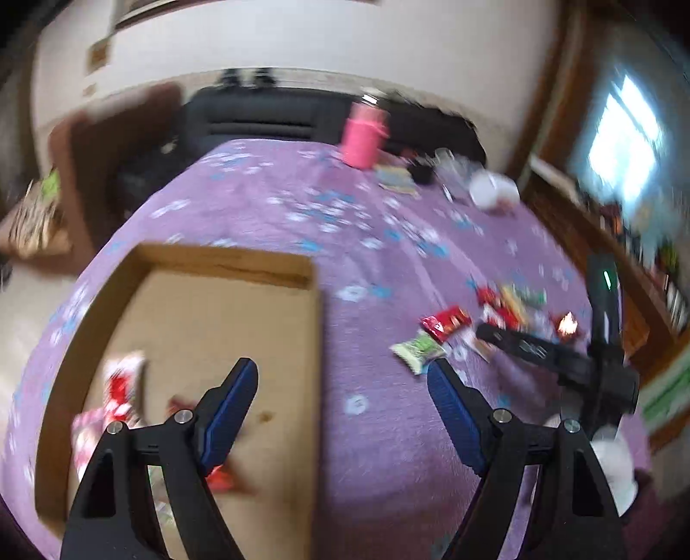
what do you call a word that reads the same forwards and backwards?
it's called a palindrome.

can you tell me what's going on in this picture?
a black two-jawed gripper is held over a table with a purple flowered cover, with a shallow cardboard box holding a few wrapped items on the left and more small packets scattered on the right.

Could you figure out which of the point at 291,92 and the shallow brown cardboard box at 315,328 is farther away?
The point at 291,92.

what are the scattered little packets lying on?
a purple flowered cloth

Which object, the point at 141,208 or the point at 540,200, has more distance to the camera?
The point at 540,200.

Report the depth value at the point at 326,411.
7.5 in.

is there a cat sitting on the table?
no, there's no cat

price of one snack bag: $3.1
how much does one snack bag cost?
$3.1

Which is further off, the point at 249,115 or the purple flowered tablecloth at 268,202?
The point at 249,115.

